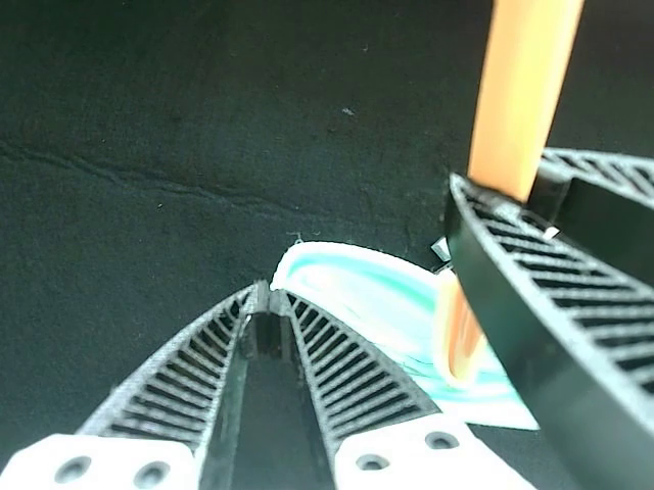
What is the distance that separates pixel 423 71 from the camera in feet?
1.173

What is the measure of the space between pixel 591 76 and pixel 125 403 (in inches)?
13.73

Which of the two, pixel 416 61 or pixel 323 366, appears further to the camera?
pixel 416 61

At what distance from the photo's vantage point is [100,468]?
7.4 cm

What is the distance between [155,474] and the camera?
0.075 meters

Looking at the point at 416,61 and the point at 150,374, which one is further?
the point at 416,61

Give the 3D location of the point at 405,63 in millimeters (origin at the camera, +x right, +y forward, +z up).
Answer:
(70, 364, 137)

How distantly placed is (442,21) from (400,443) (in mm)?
358

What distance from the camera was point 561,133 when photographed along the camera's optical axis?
0.314 metres

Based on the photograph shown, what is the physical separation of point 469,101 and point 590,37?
0.089 m

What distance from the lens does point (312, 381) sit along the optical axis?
97 millimetres

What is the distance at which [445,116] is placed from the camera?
0.344 metres

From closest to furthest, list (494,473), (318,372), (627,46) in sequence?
(494,473) → (318,372) → (627,46)

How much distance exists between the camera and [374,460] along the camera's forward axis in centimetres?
7.9

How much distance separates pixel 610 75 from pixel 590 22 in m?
0.043

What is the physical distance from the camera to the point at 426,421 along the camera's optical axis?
82mm

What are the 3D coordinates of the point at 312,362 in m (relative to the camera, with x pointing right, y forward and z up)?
(-0.001, 0.102, -0.027)
